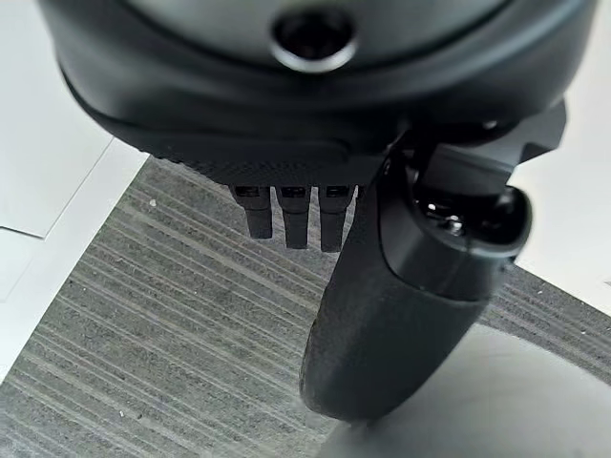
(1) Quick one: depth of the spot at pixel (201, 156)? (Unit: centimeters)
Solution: about 7.1 centimeters
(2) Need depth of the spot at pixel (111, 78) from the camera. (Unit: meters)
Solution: about 0.052 meters
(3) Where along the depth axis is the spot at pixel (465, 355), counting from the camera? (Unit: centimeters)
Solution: about 11.3 centimeters
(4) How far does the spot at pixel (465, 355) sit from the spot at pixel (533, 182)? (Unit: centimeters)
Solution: about 35.7 centimeters
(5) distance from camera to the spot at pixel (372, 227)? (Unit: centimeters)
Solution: about 7.0 centimeters
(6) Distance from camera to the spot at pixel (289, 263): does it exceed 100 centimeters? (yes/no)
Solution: no
